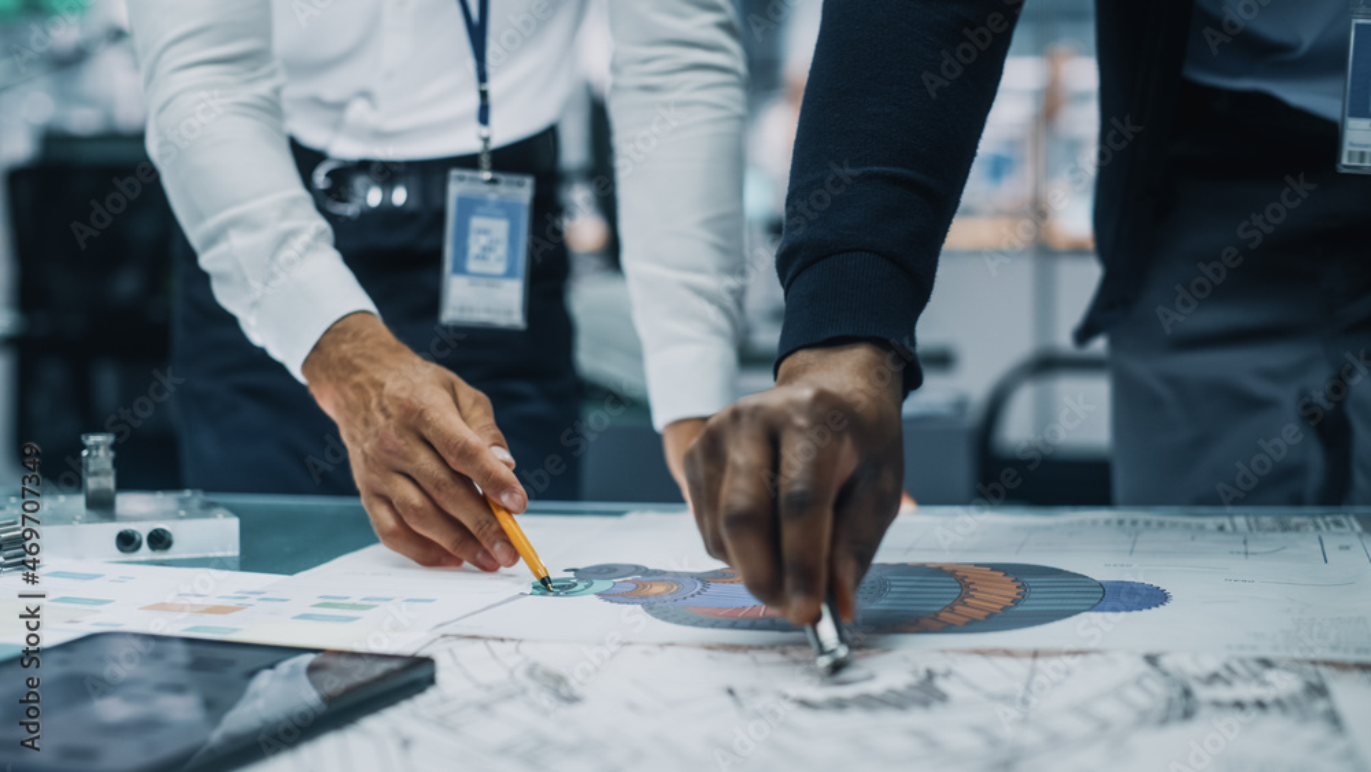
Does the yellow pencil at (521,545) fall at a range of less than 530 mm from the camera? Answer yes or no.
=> No.
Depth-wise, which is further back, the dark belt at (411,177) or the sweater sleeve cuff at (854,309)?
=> The dark belt.
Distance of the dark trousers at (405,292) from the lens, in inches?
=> About 54.4 in.
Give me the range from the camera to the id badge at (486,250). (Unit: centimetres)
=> About 136.2 cm.
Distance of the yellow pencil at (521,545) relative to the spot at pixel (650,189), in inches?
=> About 16.2 in.
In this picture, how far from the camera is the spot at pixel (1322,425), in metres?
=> About 1.287 m.
